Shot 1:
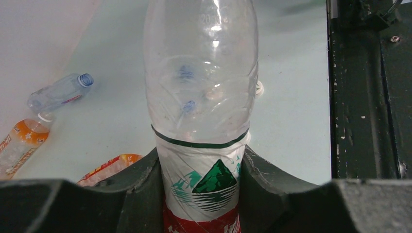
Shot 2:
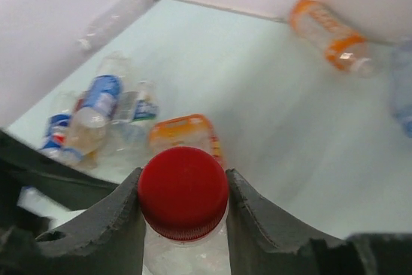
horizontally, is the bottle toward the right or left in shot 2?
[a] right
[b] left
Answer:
a
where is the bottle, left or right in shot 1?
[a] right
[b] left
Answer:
b
